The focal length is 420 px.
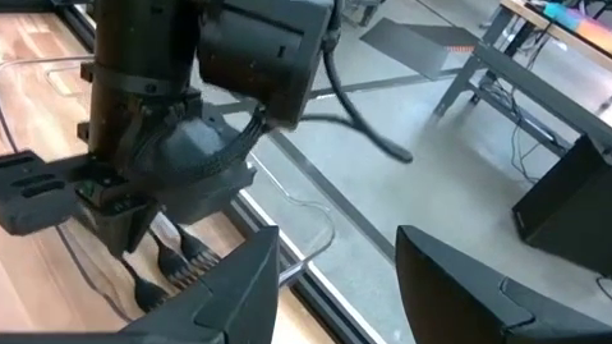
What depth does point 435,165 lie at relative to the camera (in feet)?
7.70

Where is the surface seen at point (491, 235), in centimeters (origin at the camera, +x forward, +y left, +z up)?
(207.0, -92.9, -32.0)

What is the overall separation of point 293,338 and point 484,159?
8.357 ft

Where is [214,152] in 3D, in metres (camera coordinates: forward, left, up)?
(0.246, 0.054, 0.011)

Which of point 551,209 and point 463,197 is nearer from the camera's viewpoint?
point 551,209

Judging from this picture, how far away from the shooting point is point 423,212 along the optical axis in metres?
2.01

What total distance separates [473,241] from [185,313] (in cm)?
211.5

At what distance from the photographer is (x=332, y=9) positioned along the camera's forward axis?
0.23 m

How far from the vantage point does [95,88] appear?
0.794 feet

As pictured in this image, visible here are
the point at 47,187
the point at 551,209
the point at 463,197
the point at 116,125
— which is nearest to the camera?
the point at 47,187

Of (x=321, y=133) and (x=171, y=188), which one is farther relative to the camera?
(x=321, y=133)

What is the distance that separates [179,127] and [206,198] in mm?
46

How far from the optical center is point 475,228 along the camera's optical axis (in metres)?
2.07

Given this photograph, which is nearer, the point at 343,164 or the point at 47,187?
the point at 47,187

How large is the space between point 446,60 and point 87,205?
12.425 ft

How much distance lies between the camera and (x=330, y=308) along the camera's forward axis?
1.217 ft

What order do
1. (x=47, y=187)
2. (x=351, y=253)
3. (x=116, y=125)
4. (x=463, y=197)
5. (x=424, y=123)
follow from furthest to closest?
(x=424, y=123)
(x=463, y=197)
(x=351, y=253)
(x=116, y=125)
(x=47, y=187)

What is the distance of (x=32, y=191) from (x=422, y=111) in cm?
276.7

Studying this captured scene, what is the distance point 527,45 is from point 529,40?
65 millimetres

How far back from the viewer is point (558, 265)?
2.09 m

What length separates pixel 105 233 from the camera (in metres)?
0.30

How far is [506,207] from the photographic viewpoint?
7.556 feet

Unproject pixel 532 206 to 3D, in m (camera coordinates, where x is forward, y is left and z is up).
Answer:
(2.122, -1.165, -0.178)
